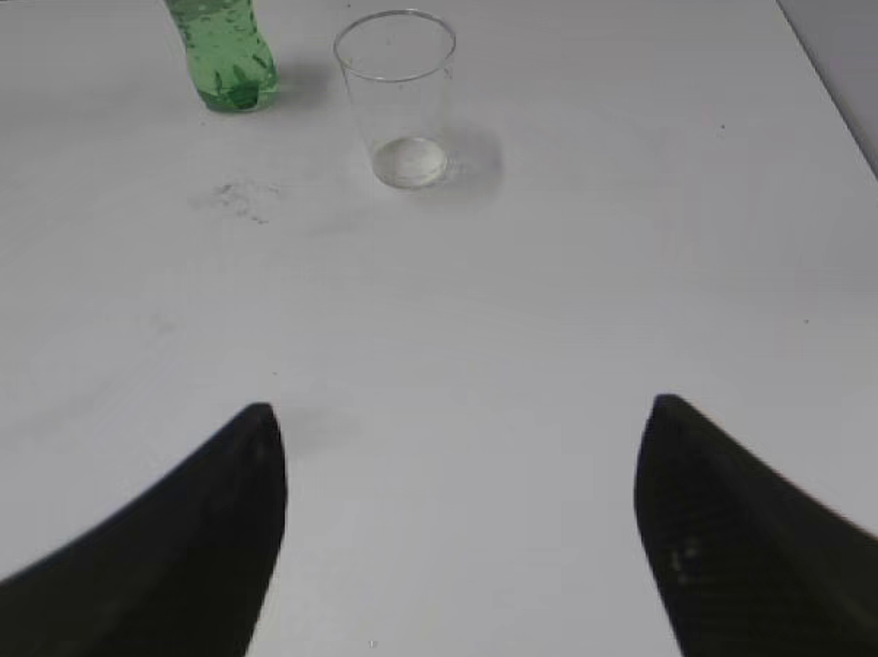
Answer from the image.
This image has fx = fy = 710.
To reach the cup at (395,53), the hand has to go left.
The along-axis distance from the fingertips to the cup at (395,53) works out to 39.1 centimeters.
